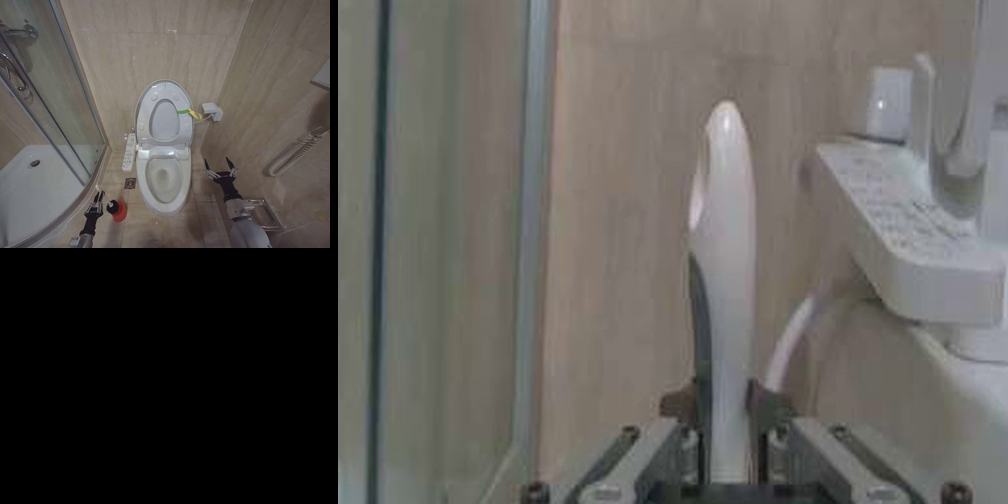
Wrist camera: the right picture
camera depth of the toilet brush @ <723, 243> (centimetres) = 18.8
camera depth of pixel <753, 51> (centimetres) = 80.8
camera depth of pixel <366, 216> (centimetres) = 47.1
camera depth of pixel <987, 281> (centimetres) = 33.2
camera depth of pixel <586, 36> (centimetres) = 79.2
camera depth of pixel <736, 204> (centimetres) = 19.0
